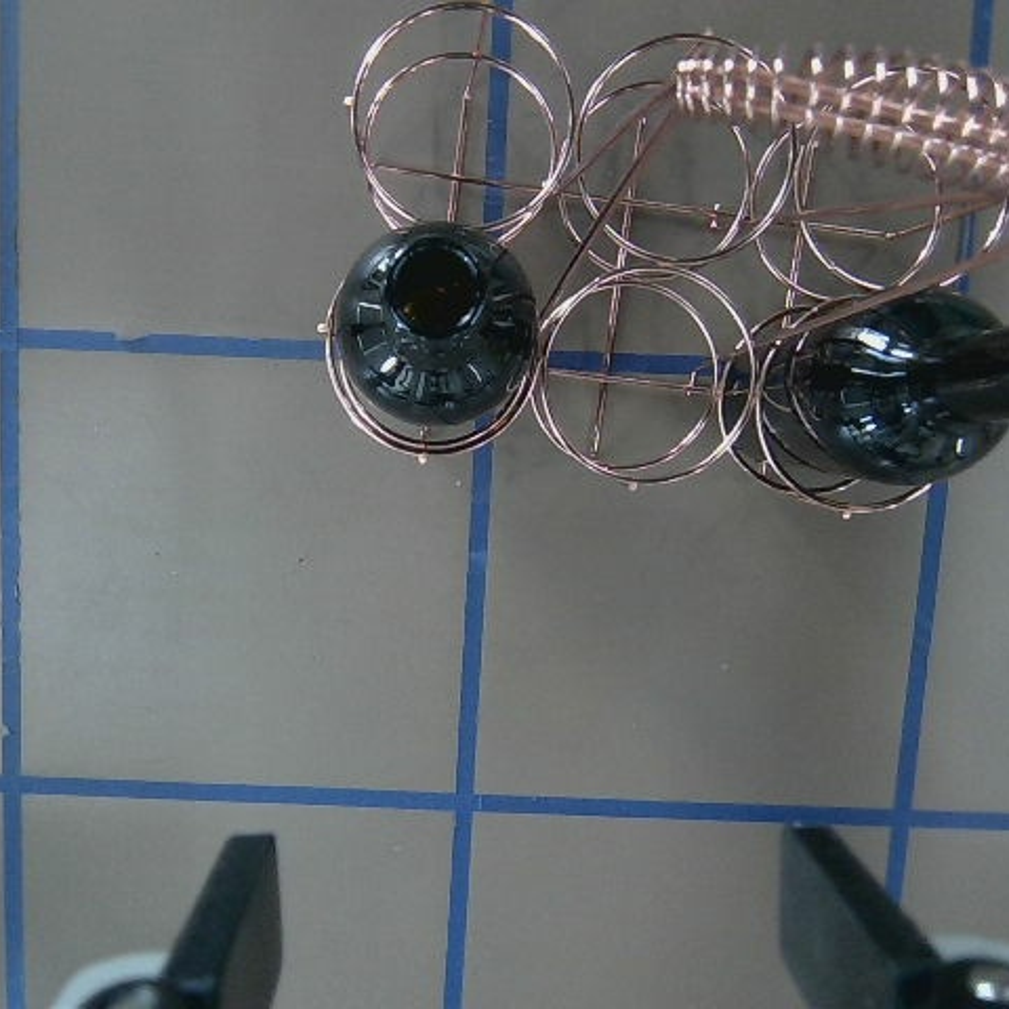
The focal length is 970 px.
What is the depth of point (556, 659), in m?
0.52
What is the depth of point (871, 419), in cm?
33.7
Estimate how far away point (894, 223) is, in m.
0.49
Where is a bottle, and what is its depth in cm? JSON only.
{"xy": [436, 305], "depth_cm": 24.4}
